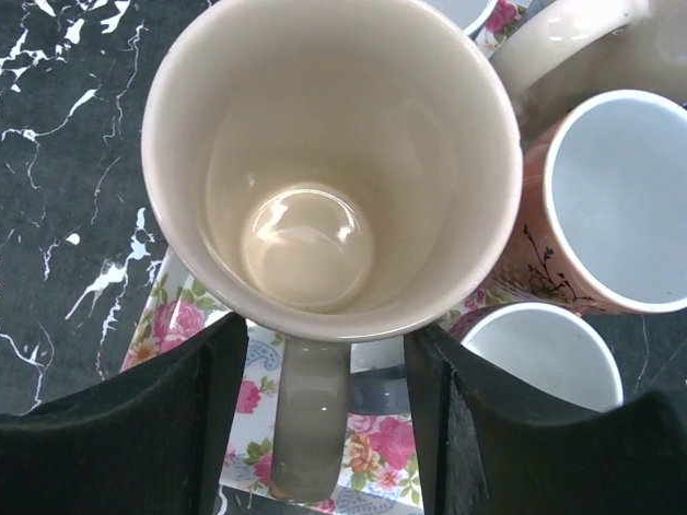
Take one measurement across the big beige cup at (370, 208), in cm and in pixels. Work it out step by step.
Actual size ≈ 8.5 cm
Opposite edges: (200, 280), (517, 147)
Apparent size = sqrt((517 - 200)^2 + (280 - 147)^2) = 344 px
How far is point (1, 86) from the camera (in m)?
0.24
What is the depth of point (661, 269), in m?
0.18
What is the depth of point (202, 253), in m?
0.11
